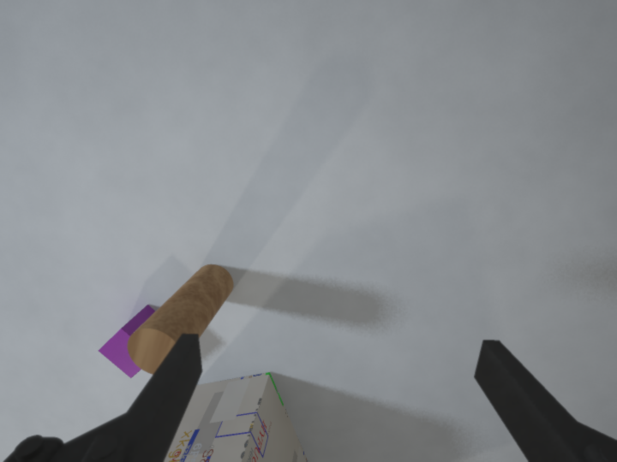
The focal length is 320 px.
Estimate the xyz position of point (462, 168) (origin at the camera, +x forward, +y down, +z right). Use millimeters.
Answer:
(183, -36, 89)

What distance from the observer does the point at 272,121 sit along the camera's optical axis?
187 millimetres

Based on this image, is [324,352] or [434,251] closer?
[434,251]

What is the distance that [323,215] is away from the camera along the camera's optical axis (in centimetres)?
20.1

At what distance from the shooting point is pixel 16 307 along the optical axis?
0.257m

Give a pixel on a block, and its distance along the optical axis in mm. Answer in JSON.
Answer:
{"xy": [120, 343], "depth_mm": 216}

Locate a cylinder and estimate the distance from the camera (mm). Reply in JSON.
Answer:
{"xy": [180, 316], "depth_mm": 166}

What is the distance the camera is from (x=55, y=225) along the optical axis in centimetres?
22.7

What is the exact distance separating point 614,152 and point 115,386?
389 mm

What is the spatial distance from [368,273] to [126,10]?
21.1cm

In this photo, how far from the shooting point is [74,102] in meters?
0.197

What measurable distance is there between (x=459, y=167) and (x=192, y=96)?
162 millimetres

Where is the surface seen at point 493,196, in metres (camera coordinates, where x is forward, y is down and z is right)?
(0.186, -0.020, 0.108)

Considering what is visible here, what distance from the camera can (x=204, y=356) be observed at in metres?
0.250

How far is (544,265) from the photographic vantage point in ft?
0.639

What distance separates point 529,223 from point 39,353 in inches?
15.20

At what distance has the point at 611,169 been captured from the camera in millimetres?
174

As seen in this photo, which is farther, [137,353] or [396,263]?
[396,263]

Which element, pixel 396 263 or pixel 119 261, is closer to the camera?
pixel 396 263
